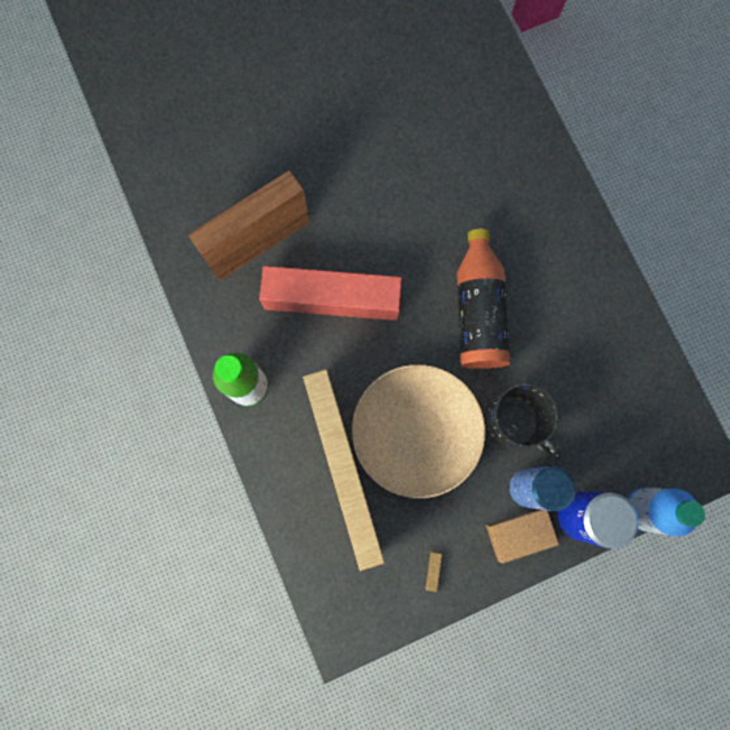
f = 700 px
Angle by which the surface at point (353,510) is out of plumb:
90 degrees
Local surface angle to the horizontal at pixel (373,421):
38 degrees
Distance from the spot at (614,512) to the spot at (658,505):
6.6 centimetres
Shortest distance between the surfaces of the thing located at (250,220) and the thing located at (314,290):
3.6 centimetres
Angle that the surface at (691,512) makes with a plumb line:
90 degrees
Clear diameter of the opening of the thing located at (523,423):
7.8 centimetres
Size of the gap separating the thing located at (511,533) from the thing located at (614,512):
1.6 centimetres
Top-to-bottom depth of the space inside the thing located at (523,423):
8.1 centimetres
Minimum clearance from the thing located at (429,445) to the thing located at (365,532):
0.6 centimetres
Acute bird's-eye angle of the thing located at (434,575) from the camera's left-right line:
81 degrees
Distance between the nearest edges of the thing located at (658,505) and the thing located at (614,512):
2.7 centimetres
